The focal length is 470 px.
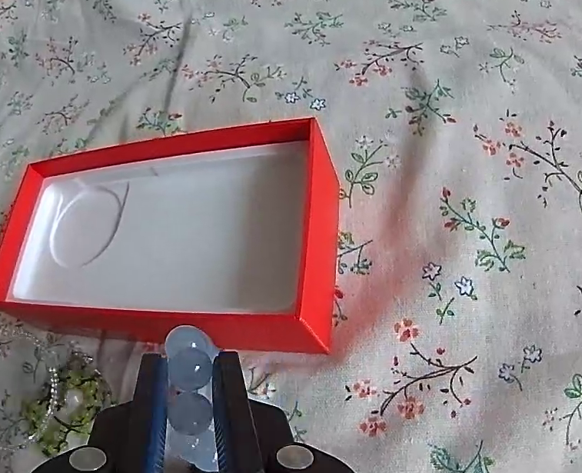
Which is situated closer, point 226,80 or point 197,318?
point 197,318

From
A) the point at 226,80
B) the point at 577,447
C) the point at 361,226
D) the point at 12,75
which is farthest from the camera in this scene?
the point at 12,75

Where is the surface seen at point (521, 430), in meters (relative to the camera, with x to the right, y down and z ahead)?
(0.105, 0.081, 0.178)

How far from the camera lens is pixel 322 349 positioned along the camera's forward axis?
20.9 cm

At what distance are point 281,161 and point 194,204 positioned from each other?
4.8cm

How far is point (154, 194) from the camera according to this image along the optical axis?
23.8 centimetres

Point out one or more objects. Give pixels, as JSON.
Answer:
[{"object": "pale blue bead bracelet", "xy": [191, 364]}]

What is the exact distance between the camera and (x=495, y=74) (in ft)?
0.851

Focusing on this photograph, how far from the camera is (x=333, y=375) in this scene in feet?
0.686

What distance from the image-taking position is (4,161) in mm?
349

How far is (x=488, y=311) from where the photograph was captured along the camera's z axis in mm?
208

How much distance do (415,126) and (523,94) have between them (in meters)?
0.073

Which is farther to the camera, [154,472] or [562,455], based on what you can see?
[562,455]

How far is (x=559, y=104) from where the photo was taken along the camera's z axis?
0.799 feet

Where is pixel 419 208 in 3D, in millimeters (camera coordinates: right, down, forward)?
(66, -14, 237)

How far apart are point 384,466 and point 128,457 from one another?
146mm

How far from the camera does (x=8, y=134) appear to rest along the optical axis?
372mm

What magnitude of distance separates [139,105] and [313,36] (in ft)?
0.457
